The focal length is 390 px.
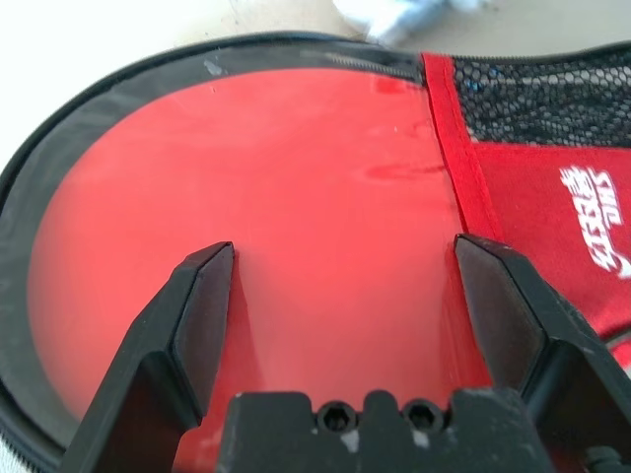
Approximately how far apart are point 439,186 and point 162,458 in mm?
115

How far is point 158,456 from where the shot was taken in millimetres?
75

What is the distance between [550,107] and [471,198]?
0.058 metres

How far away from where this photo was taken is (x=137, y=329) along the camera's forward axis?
0.081 meters

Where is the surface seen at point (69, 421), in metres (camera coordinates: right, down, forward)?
(-0.070, 0.052, 0.109)

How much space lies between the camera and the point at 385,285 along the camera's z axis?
124mm

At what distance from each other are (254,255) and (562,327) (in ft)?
0.289

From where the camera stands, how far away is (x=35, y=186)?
143 mm

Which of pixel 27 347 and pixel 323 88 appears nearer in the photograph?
pixel 27 347

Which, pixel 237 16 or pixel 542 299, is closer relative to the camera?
pixel 542 299

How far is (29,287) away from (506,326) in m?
0.144

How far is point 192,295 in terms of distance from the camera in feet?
0.298

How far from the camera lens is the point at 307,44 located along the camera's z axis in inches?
6.88

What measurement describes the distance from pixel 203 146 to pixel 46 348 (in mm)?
87

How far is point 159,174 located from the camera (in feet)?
0.481

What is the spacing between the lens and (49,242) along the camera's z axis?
0.439 ft

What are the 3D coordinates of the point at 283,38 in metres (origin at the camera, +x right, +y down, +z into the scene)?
(-0.015, -0.091, 0.174)

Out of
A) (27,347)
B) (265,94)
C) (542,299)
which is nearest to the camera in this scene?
(542,299)

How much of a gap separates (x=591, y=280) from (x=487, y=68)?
0.313 ft

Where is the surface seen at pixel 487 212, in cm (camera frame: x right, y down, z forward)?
(5.7, -0.9, 13.1)

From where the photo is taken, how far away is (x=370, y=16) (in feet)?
0.639

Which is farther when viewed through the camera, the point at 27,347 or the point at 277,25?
the point at 277,25

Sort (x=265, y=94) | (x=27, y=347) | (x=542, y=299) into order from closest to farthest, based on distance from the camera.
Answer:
(x=542, y=299)
(x=27, y=347)
(x=265, y=94)
